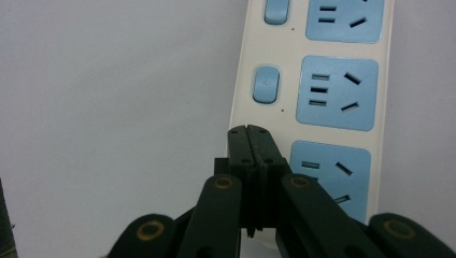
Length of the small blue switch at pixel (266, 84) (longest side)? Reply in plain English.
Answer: Physically, the small blue switch at pixel (266, 84) is about 1.9 centimetres in length.
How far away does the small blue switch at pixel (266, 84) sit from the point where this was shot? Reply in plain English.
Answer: The small blue switch at pixel (266, 84) sits 11.4 centimetres from the camera.
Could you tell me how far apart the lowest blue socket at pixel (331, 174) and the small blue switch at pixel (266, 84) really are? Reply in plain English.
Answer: The straight-line distance between the lowest blue socket at pixel (331, 174) and the small blue switch at pixel (266, 84) is 5.2 centimetres.
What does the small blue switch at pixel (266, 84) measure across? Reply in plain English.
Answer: In reality, the small blue switch at pixel (266, 84) is 1.1 centimetres wide.
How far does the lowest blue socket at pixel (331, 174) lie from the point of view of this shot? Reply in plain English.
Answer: The estimated depth of the lowest blue socket at pixel (331, 174) from the camera is 10.5 centimetres.
